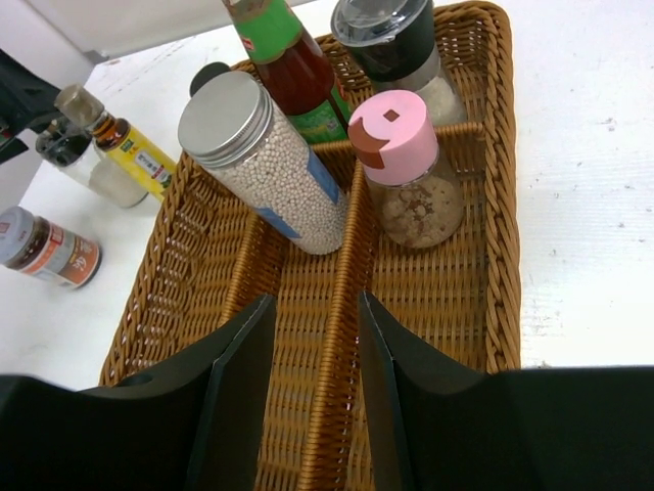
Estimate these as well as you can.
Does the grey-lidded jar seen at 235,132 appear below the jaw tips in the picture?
No.
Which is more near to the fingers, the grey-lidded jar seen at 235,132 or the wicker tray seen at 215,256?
The closer one is the grey-lidded jar.
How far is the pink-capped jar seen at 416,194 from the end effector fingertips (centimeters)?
The pink-capped jar seen at 416,194 is 13.2 cm away.
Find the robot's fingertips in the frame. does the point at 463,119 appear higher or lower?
The point at 463,119 is higher in the frame.
